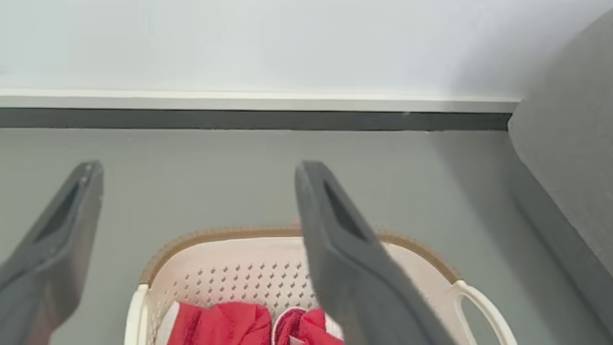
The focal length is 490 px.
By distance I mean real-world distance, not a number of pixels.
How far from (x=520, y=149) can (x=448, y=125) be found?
19.5cm

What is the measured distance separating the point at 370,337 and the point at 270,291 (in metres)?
0.438

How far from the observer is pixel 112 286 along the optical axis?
1.710 feet

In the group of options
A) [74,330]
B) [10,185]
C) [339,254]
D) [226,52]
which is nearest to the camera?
[339,254]

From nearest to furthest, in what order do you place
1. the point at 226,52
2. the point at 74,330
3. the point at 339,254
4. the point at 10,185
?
the point at 339,254 → the point at 74,330 → the point at 10,185 → the point at 226,52

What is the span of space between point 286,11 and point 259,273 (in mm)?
349

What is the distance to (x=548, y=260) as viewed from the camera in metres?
0.724

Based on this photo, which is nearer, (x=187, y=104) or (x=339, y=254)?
(x=339, y=254)

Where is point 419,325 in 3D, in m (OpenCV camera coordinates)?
(0.017, 0.023, 0.079)

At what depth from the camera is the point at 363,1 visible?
66.6 cm

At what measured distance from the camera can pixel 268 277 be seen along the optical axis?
0.493 meters

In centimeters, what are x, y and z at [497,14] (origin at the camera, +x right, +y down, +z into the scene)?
(26.4, -22.1, 74.1)

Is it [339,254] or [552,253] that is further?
[552,253]

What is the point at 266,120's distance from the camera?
0.768 m

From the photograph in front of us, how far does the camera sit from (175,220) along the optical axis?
60.9 cm

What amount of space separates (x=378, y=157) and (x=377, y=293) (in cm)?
72.0

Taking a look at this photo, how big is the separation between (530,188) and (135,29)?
0.558 m

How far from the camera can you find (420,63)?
0.766 meters

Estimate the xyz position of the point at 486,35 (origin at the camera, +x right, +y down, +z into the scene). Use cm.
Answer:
(25.6, -19.7, 76.2)

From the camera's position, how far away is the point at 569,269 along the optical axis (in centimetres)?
67.4

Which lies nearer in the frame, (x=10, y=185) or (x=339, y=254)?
(x=339, y=254)

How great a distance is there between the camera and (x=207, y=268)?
17.92 inches

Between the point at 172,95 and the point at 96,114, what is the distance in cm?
11.8
